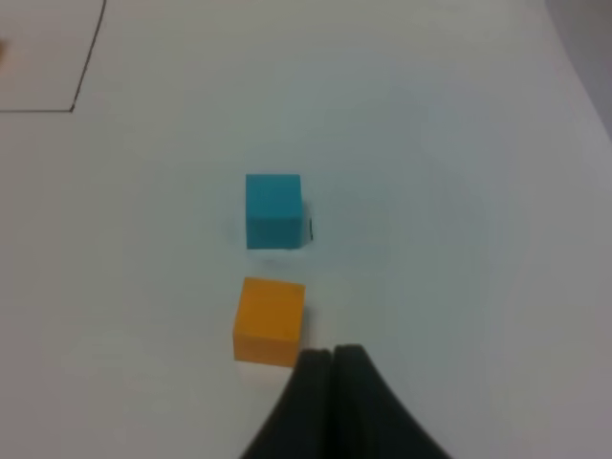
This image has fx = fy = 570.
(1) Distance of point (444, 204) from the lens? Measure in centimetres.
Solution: 47.2 centimetres
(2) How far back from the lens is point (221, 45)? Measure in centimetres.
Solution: 58.0 centimetres
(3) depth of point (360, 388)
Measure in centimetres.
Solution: 9.6 centimetres
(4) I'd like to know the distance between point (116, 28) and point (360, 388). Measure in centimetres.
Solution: 57.7 centimetres
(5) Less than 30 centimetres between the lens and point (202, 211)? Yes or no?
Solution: no
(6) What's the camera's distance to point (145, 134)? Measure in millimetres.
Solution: 499 millimetres
